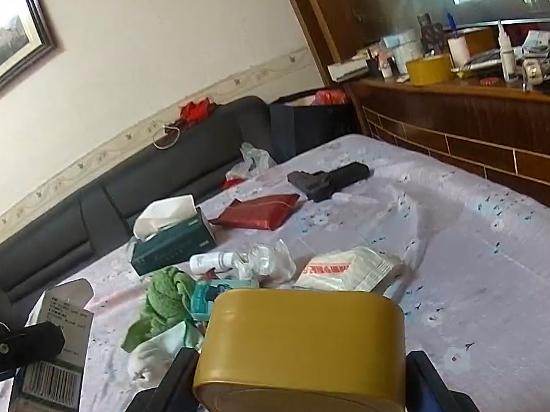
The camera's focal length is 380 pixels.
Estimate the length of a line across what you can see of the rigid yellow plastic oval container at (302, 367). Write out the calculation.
Real size ≈ 6.0 cm
Opposite edges: (196, 364), (405, 370)
Apparent size = √((405 − 196)² + (370 − 364)²) = 209 px
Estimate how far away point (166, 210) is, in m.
0.611
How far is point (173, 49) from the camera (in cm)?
152.7
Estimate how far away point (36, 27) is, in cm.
123.4
